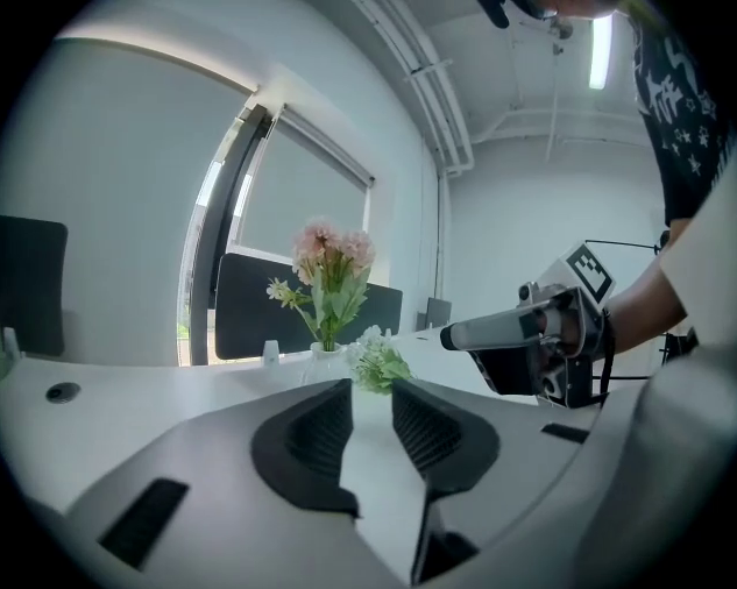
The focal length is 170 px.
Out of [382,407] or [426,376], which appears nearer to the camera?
[382,407]

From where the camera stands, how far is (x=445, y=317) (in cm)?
168.0

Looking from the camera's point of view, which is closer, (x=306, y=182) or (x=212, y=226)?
(x=212, y=226)

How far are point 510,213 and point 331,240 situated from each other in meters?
2.503

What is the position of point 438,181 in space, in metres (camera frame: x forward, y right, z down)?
(1.913, 0.876, -1.434)

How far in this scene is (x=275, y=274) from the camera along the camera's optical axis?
40.3 centimetres

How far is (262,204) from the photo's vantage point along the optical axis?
0.574 meters

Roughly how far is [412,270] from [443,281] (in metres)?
0.768

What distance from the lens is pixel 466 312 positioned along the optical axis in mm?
1942

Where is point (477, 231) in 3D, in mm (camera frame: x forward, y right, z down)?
(1917, 1357, -793)

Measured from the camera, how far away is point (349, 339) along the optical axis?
62.7 centimetres

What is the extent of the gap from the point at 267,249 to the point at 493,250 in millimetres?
2249

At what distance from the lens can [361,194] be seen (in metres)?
1.045

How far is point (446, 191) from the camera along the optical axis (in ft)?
6.317

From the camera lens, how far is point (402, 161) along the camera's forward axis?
1.089 m

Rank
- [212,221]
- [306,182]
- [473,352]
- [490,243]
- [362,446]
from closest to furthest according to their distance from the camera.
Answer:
1. [473,352]
2. [362,446]
3. [212,221]
4. [306,182]
5. [490,243]

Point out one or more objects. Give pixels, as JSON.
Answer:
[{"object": "ceiling strip light", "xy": [600, 50]}]

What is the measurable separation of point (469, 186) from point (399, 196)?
1689mm
